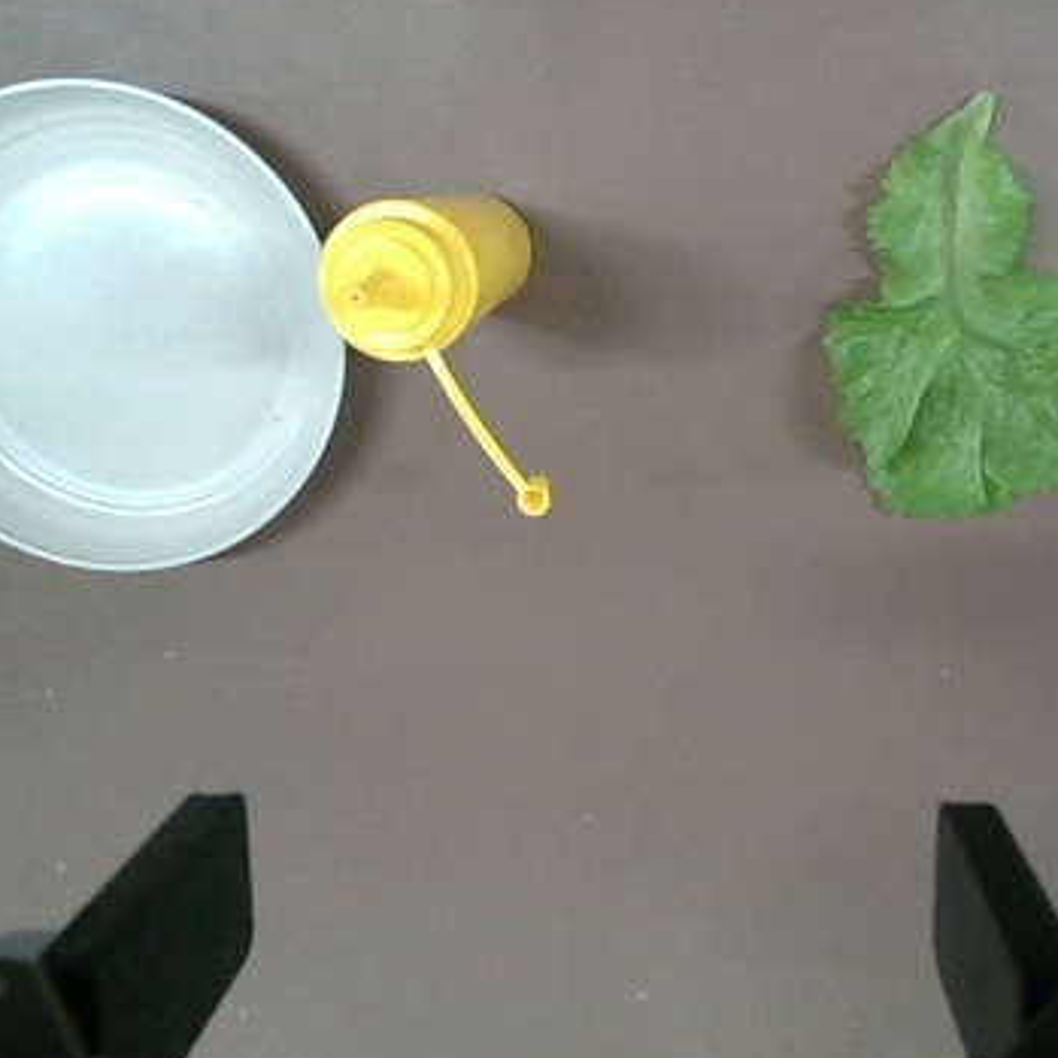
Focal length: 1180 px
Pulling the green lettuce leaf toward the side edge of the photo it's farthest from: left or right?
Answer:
Left.
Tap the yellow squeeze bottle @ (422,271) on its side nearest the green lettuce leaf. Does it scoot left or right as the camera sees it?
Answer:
Left.
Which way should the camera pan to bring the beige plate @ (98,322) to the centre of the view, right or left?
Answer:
Left.
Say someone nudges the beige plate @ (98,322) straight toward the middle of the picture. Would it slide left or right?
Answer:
Right.
